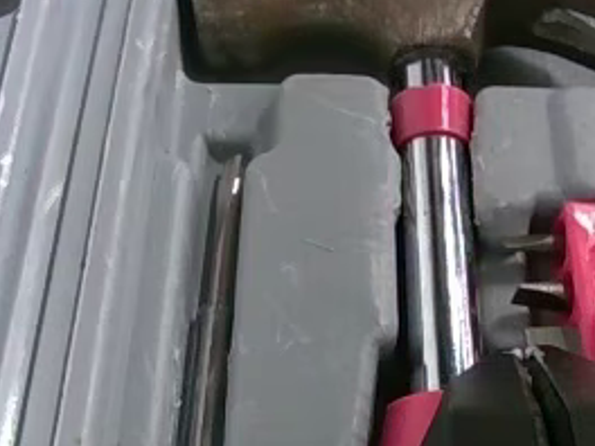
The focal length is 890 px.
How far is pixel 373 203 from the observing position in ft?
0.381

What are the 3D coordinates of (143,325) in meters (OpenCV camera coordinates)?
(-0.018, 0.012, 0.108)

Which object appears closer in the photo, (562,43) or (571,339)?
(571,339)

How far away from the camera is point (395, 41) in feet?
0.422

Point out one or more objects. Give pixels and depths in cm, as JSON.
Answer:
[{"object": "tool case", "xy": [307, 264], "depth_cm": 11.2}]

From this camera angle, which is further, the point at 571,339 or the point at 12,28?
the point at 12,28

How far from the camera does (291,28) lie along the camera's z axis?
134 mm

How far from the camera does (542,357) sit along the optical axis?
0.309ft

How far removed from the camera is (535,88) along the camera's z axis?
0.124 metres

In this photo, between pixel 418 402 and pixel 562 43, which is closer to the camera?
pixel 418 402

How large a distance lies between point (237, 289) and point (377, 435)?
25mm

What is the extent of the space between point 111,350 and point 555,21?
79 millimetres

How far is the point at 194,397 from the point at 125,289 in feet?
0.052

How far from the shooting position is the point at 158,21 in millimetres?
132

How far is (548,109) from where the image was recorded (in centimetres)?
12.3

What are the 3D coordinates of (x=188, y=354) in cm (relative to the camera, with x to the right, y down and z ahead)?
(-1.3, 1.6, 10.8)

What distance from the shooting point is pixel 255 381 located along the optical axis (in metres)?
0.104
